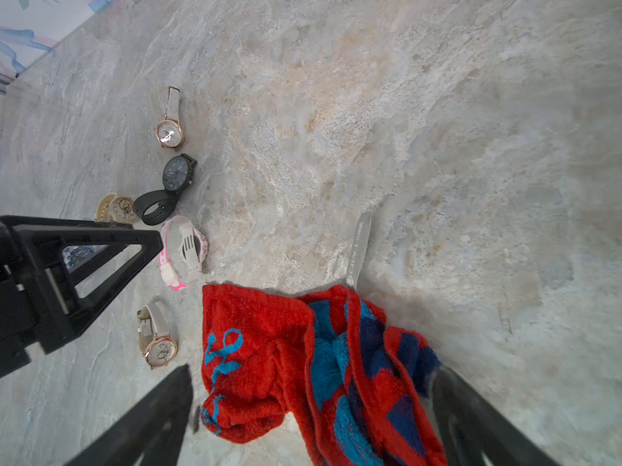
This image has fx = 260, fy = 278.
the spot at pixel (445, 94) camera range (cm) = 20
distance the spot at pixel (597, 406) to the spot at pixel (445, 94) (cm) = 21
camera depth of the spot at pixel (385, 203) (cm) = 21
depth to the spot at pixel (597, 406) (cm) = 15
farther from camera (the spot at pixel (19, 105) vs the spot at pixel (281, 446)) = spot at pixel (19, 105)
